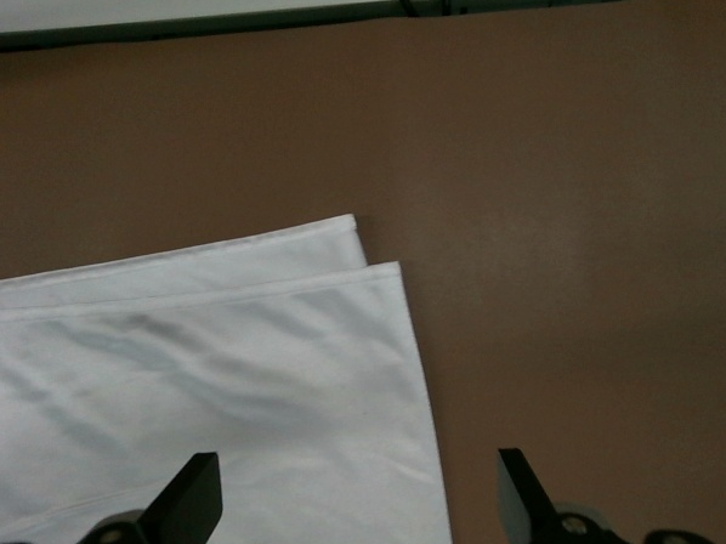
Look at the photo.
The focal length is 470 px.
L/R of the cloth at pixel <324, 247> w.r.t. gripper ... Left
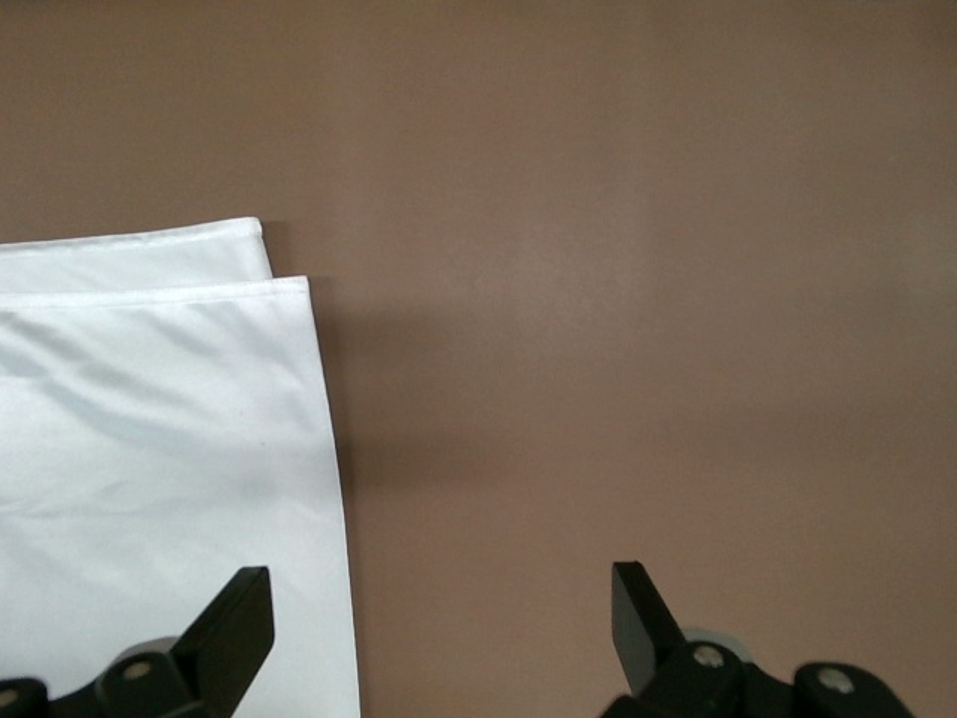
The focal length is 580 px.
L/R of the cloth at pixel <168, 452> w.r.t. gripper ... Left
